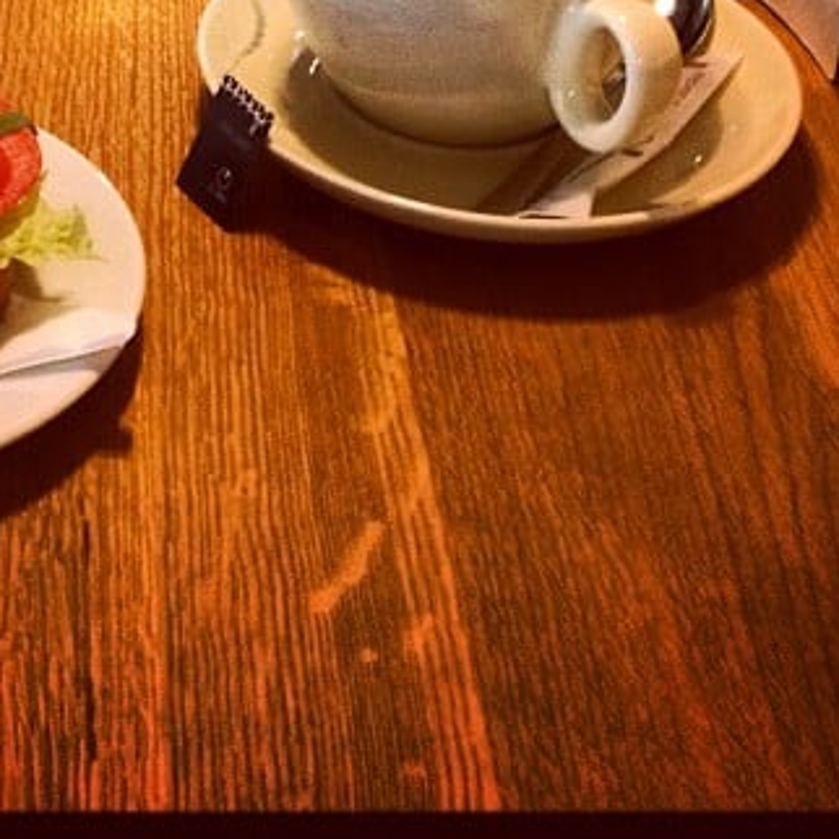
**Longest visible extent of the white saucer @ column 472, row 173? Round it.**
0.16 metres

